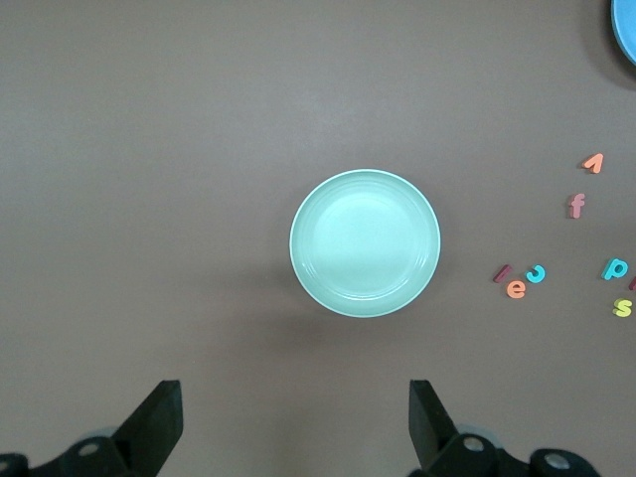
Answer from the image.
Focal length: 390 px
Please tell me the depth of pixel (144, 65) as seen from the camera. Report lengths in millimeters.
approx. 498 mm
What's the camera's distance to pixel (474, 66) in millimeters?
approx. 490 mm
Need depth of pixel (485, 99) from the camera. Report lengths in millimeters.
approx. 497 mm
